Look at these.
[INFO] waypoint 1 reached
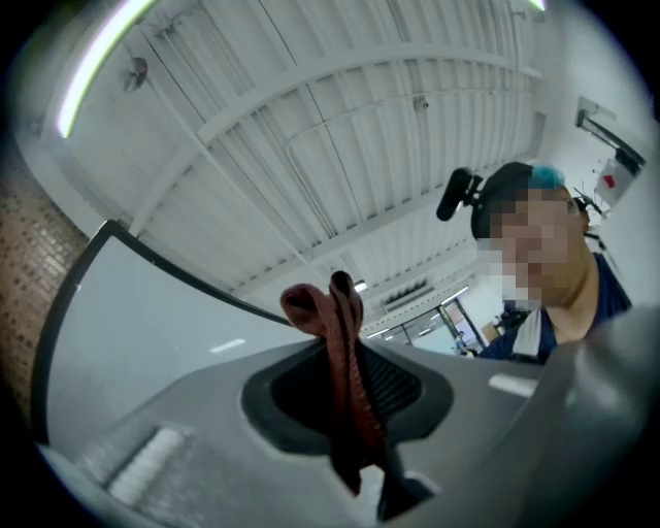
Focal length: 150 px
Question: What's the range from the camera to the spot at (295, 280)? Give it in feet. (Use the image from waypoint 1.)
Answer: 6.9 feet.

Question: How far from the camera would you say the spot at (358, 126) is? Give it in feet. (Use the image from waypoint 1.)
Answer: 3.3 feet.

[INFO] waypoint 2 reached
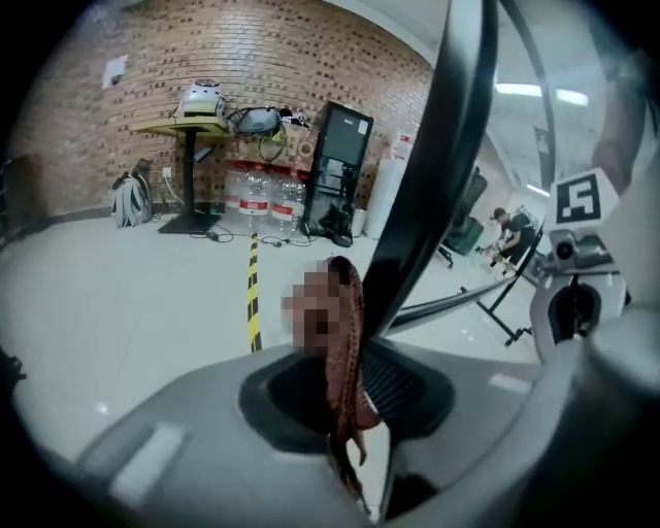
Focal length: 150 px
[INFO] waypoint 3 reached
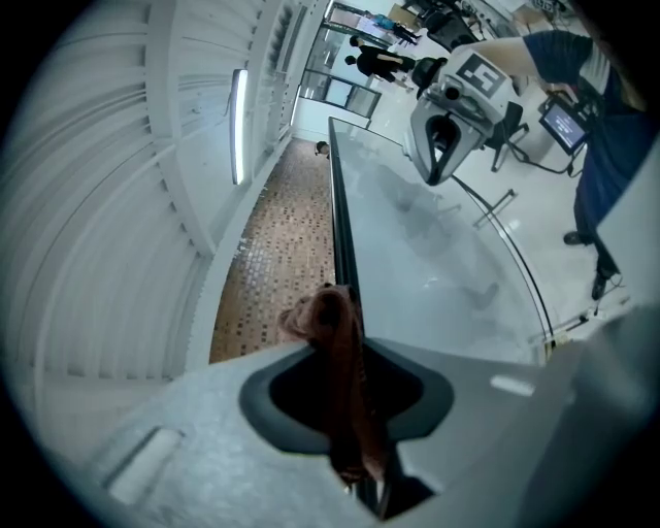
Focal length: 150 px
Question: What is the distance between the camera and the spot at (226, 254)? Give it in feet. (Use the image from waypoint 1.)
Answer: 5.1 feet.

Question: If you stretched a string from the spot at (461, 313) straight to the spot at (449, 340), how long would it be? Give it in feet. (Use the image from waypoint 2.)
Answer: 1.1 feet.

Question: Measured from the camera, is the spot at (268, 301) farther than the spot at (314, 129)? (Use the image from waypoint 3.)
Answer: No.

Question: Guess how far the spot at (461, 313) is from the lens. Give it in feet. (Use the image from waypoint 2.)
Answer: 2.8 feet.

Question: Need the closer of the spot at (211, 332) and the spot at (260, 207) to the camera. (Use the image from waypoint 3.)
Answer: The spot at (211, 332).

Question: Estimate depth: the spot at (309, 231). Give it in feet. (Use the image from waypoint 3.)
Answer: 7.5 feet.

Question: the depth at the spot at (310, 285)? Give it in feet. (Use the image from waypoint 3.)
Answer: 6.0 feet.

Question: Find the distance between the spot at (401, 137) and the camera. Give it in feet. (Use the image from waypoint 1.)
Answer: 3.7 feet.

